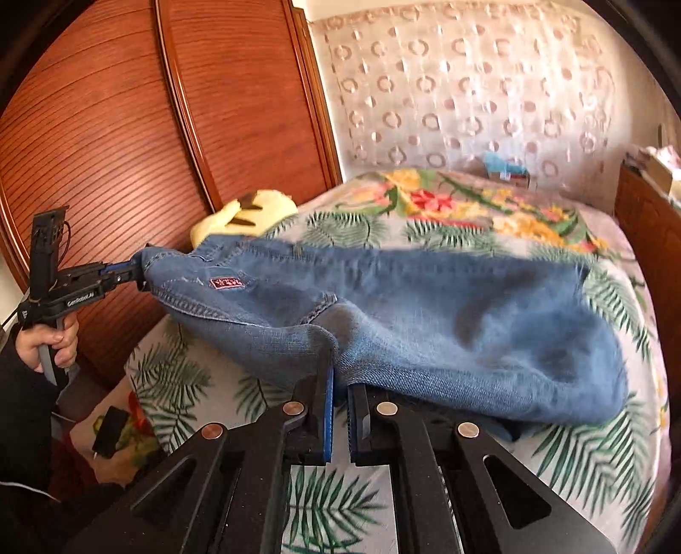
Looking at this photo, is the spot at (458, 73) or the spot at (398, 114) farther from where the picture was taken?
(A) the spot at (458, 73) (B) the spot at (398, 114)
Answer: B
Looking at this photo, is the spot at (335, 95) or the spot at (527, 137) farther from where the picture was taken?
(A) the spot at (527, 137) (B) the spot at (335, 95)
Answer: B
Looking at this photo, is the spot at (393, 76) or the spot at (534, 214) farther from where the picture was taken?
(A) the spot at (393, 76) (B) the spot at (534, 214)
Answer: A
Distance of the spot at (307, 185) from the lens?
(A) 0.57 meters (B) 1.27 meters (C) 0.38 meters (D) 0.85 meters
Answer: B
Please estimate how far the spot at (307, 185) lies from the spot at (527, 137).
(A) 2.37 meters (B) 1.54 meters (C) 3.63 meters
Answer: B
